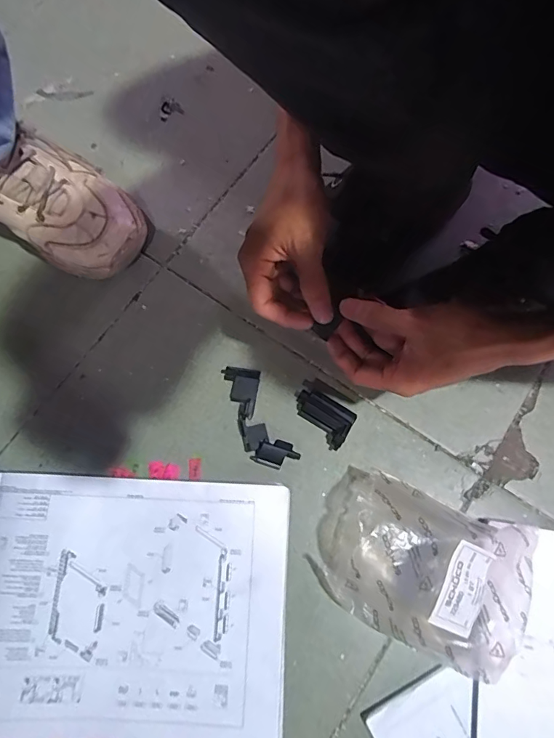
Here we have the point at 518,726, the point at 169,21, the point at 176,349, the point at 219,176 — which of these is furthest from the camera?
the point at 169,21

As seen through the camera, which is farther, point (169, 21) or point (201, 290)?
point (169, 21)

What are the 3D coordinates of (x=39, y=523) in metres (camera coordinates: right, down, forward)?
(-0.208, 0.135, 0.397)

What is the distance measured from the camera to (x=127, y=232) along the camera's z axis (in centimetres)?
47.6

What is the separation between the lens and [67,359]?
476 mm

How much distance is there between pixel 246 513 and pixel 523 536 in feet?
0.773

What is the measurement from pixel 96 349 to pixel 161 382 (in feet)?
0.265

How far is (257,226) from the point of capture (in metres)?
0.367

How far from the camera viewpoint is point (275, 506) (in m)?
0.411

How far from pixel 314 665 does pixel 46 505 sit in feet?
0.892

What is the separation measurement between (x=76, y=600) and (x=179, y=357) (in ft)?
0.782

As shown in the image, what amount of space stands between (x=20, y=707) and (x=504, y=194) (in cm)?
67.7

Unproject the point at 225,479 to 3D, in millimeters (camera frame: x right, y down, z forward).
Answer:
(-49, 106, 434)

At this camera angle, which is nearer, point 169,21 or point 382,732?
point 382,732

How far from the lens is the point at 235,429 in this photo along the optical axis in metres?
0.454

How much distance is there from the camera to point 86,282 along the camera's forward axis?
0.502 meters

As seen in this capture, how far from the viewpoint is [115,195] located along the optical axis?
494 millimetres

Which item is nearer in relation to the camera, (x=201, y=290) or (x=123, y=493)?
(x=123, y=493)

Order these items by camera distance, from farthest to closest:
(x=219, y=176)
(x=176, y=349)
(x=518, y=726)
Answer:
(x=219, y=176)
(x=176, y=349)
(x=518, y=726)

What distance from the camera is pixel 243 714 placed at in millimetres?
360

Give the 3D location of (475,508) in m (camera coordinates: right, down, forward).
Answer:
(0.186, 0.131, 0.423)

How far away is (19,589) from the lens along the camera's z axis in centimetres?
37.9

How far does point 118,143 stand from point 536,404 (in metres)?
0.560
